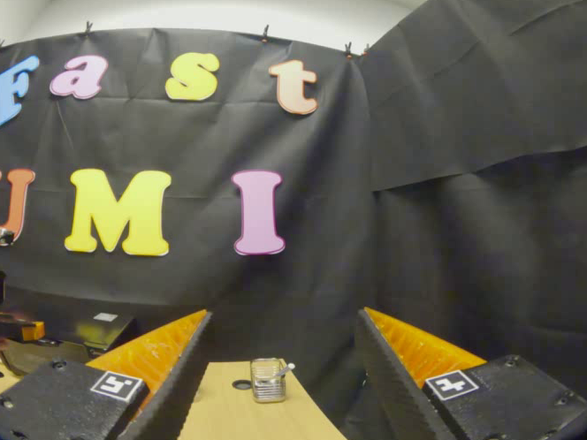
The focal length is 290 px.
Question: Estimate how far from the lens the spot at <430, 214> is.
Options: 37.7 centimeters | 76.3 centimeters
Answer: 76.3 centimeters

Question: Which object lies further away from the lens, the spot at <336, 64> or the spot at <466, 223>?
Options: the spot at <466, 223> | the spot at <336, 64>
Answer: the spot at <336, 64>

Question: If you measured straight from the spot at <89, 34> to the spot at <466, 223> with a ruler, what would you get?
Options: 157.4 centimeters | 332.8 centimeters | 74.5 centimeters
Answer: 157.4 centimeters

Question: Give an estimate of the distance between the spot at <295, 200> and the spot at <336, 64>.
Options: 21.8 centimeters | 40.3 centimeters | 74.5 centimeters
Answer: 74.5 centimeters

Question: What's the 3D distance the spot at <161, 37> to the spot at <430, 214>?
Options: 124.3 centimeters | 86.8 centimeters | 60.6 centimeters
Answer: 124.3 centimeters

